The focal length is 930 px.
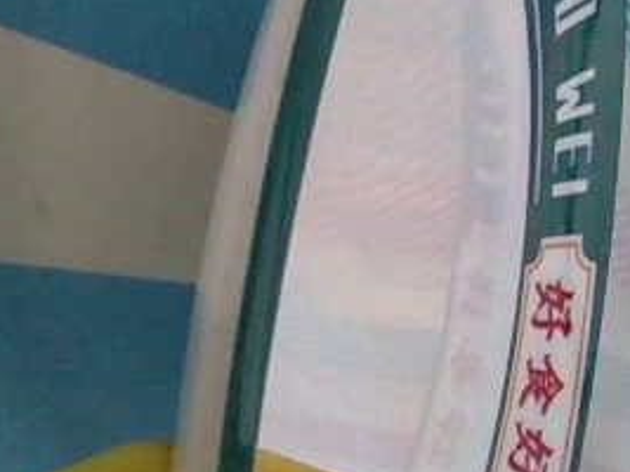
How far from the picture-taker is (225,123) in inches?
5.76

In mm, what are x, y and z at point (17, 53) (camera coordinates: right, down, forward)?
(-36, -22, 106)

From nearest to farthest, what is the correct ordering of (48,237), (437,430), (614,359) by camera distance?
(48,237) < (437,430) < (614,359)

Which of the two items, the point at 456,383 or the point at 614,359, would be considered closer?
the point at 456,383

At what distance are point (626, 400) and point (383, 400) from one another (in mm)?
333

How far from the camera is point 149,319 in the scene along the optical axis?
14.0 centimetres

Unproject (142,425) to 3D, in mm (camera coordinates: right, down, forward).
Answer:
(-27, 29, 143)

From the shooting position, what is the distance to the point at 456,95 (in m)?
0.19

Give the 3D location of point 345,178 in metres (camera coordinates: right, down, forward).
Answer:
(0.005, -0.010, 0.157)

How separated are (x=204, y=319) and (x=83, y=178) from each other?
61 mm

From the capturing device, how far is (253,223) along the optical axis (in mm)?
66

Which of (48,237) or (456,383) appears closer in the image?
(48,237)

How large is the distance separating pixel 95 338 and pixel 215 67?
45 millimetres

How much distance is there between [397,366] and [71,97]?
10.0 centimetres

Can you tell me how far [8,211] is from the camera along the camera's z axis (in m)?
0.11

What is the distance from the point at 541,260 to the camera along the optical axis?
0.748ft

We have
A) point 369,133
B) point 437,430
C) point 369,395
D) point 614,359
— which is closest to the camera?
point 369,133

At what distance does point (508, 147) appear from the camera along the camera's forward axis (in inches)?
8.35

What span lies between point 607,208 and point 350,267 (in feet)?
0.32

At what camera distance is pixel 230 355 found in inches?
2.56

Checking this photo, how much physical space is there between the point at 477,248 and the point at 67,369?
0.11 metres

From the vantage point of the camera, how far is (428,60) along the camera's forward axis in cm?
17.4
